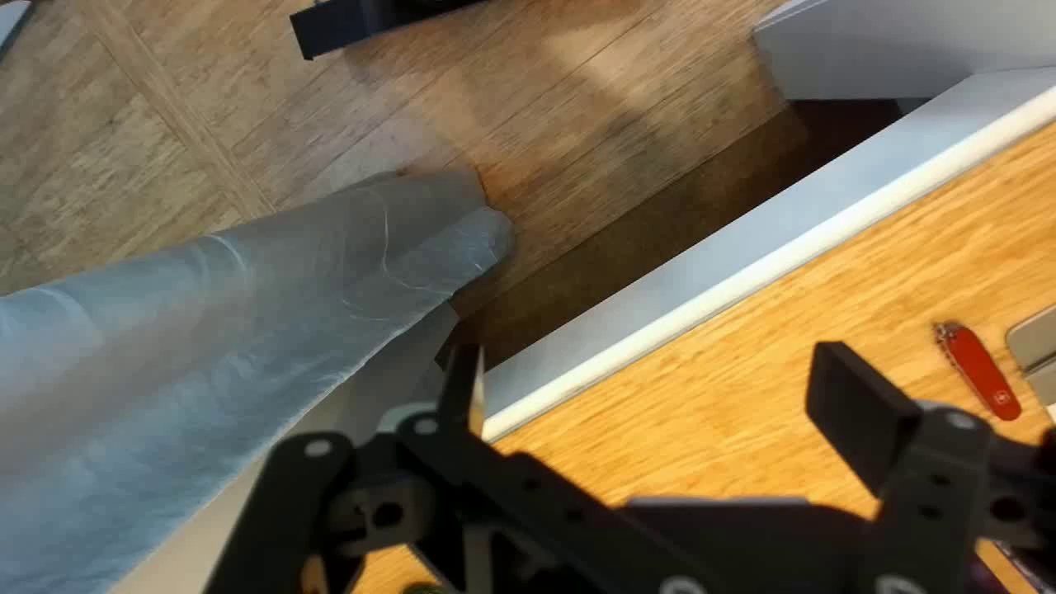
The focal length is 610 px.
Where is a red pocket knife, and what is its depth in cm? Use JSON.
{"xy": [981, 371], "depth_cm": 44.2}
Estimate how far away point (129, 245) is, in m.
1.29
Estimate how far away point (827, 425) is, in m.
0.15
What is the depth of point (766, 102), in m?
1.06
